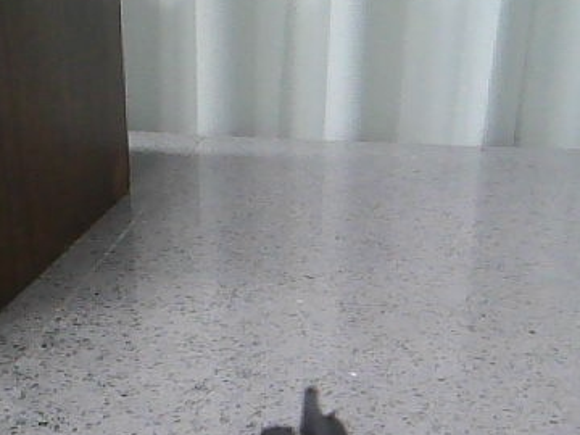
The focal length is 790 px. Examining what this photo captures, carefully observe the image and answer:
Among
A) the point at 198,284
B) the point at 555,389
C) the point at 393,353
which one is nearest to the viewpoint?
the point at 555,389

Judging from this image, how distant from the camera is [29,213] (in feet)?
1.380

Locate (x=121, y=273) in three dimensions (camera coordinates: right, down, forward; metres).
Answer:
(-0.095, 0.031, 0.446)

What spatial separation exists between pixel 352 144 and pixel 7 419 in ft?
1.716

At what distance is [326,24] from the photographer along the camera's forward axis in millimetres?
749

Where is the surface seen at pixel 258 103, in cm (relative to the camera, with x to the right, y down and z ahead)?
(-3.1, -11.0, 78.2)

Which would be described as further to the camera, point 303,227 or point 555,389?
point 303,227

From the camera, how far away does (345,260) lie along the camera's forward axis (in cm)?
47.5

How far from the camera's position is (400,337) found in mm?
379

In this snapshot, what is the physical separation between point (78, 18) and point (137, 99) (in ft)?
1.043

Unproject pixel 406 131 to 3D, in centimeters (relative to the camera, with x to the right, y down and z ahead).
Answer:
(11.4, -8.3, 77.7)

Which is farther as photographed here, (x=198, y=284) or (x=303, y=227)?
(x=303, y=227)

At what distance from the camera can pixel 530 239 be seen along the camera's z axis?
1.702 feet

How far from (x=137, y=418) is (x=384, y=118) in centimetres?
52.2

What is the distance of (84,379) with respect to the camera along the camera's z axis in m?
0.333

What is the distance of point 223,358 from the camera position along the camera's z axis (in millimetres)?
354

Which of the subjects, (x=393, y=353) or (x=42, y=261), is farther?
(x=42, y=261)

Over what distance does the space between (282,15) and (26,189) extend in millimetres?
398

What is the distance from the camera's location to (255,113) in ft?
2.577

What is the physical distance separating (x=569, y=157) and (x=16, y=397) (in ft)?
1.907

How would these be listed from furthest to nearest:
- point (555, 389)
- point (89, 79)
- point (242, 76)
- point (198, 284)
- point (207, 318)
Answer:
1. point (242, 76)
2. point (89, 79)
3. point (198, 284)
4. point (207, 318)
5. point (555, 389)

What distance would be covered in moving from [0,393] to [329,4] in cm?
52.1

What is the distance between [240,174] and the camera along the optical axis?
654mm
